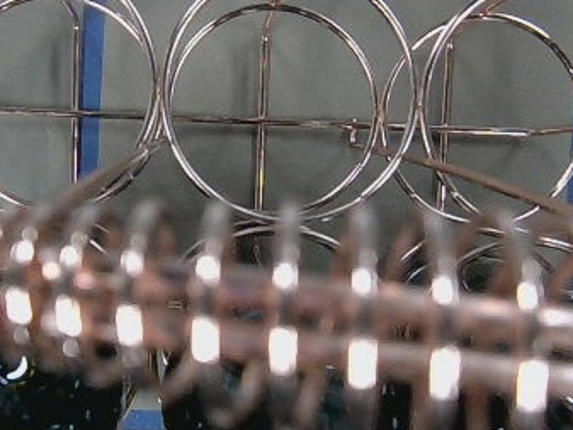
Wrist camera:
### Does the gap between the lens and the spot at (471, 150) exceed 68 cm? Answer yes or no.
no

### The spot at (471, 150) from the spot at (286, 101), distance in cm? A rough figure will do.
9 cm

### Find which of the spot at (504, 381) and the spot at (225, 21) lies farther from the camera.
the spot at (225, 21)

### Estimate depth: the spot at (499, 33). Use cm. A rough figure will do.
38 cm

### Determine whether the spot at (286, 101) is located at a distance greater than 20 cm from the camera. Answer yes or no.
yes

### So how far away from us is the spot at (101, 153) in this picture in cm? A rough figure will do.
37 cm

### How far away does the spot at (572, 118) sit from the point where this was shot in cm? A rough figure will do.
39 cm

